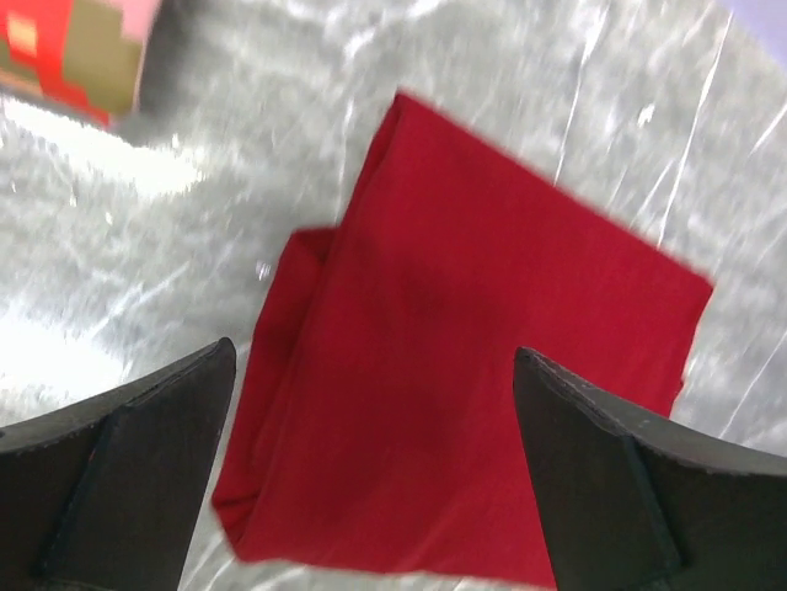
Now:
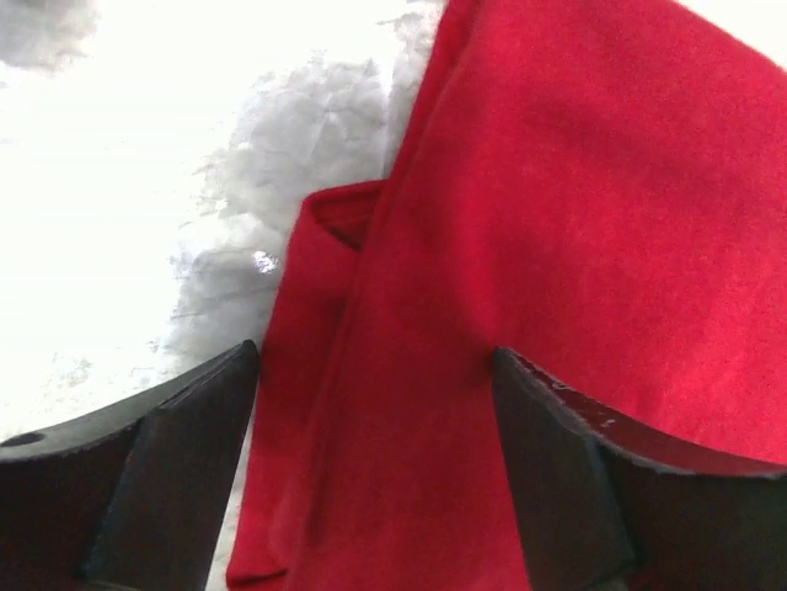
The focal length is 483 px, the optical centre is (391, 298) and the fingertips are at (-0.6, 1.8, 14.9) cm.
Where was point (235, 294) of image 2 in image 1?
[241, 291]
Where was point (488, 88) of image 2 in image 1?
[396, 178]
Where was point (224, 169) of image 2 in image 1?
[243, 213]
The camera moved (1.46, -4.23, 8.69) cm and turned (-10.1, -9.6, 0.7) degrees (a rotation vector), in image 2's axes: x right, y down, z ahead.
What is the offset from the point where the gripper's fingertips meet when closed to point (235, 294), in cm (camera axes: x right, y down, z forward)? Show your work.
Match in image 1: (241, 291)
Lens distortion: small
With the camera's turn undone = (241, 291) rotated by (10.1, 9.6, -0.7) degrees = (324, 208)
Shift in x = 324 − 235 = 89 px
Pixels from centre = 324 − 391 = -67 px
Depth = (focal length × move right − pixels from centre × move ahead) ÷ shift = (483 × 1.46 − (-67) × 8.69) ÷ 89 = (705.18 − (-582.23)) ÷ 89 = 1287.41 ÷ 89 = 14.5 cm
Right of the camera = (x − centre x) × depth ÷ focal length = (235 − 391) × 14.5 ÷ 483 = -4.7 cm
Down from the camera = (y − centre y) × depth ÷ focal length = (294 − 298) × 14.5 ÷ 483 = -0.1 cm
From the fingertips = (right, down, depth) − fingertips = (-4.7, -0.1, 14.5) − (-0.6, 1.8, 14.9) = (-4.1, -1.9, -0.4) cm
Between the fingers? maybe
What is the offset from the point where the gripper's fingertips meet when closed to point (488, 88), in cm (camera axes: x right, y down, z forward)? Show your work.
Match in image 1: (396, 178)
Lens distortion: small, but the parallax is too slight for a reliable depth
Depth ≈ 13.4 cm
Right of the camera = (x − centre x) × depth ÷ focal length = (488 − 391) × 13.4 ÷ 483 = 2.7 cm
Down from the camera = (y − centre y) × depth ÷ focal length = (88 − 298) × 13.4 ÷ 483 = -5.8 cm
From the fingertips = (right, down, depth) − fingertips = (2.7, -5.8, 13.4) − (-0.6, 1.8, 14.9) = (3.3, -7.6, -1.5) cm
Between the fingers? no
